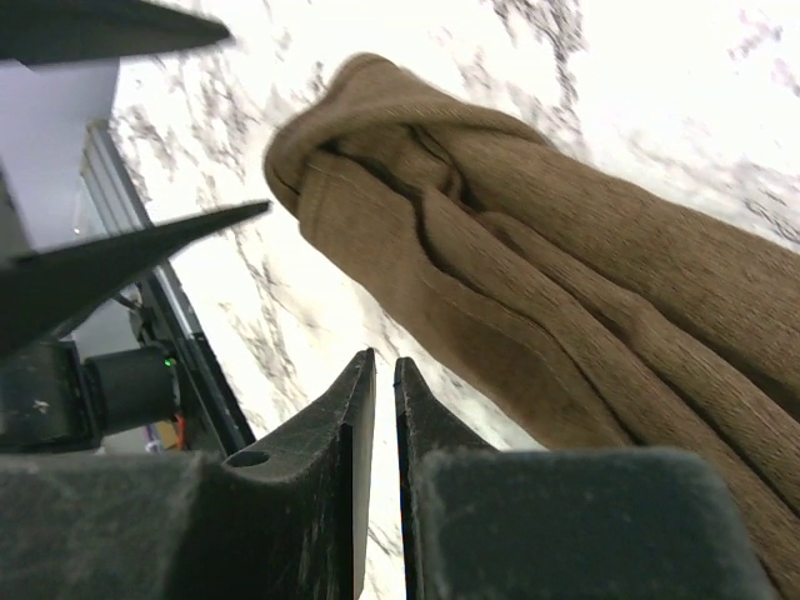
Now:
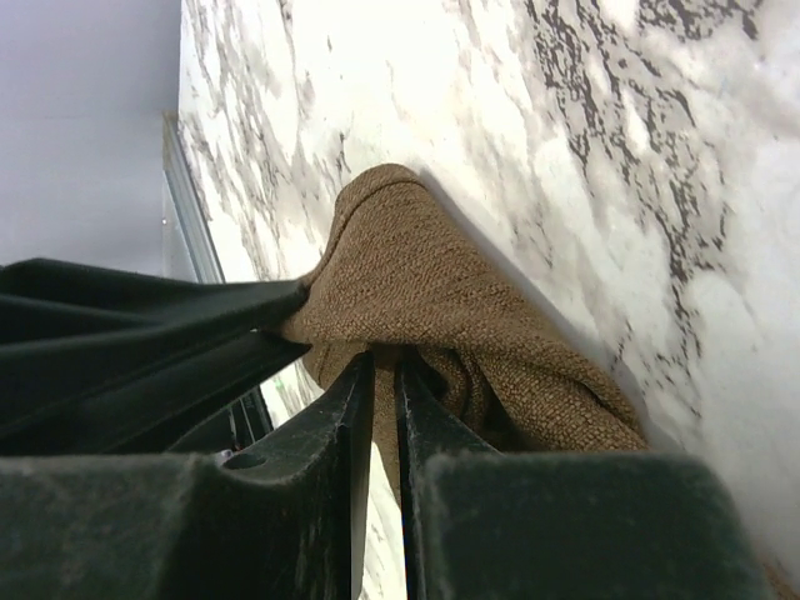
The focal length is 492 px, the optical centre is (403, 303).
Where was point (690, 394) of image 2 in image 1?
[575, 121]
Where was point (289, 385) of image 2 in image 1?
[249, 315]
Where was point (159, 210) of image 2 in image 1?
[70, 219]
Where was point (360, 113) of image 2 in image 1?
[338, 41]
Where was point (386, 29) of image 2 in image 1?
out of view
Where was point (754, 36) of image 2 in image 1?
out of view
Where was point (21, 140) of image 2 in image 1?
out of view
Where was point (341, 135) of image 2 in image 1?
[319, 64]
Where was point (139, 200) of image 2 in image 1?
[50, 208]
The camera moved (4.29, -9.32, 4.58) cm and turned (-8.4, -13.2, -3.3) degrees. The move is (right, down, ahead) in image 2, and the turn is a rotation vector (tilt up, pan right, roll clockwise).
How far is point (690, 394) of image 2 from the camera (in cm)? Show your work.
In image 1: (575, 121)
Lens distortion: small
Corrected for the turn = (575, 121) rotated by (8.4, 13.2, 3.3) degrees = (751, 19)
Disparity in y = 19 - 394 = -375 px
Pixels from centre = 19 - 303 = -284 px
Depth = (focal length * move down - pixels from centre * move ahead) / disparity = (492 * (-9.32) - (-284) * 4.58) / (-375) = (-4585.44 - (-1300.72)) / (-375) = -3284.72 / (-375) = 8.8 cm
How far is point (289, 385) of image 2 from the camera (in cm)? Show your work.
In image 1: (249, 315)
Lens distortion: small
Corrected for the turn = (249, 315) rotated by (8.4, 13.2, 3.3) degrees = (368, 238)
Disparity in y = 238 - 385 = -147 px
Pixels from centre = 238 - 303 = -65 px
Depth = (focal length * move down - pixels from centre * move ahead) / disparity = (492 * (-9.32) - (-65) * 4.58) / (-147) = (-4585.44 - (-297.7)) / (-147) = -4287.74 / (-147) = 29.2 cm
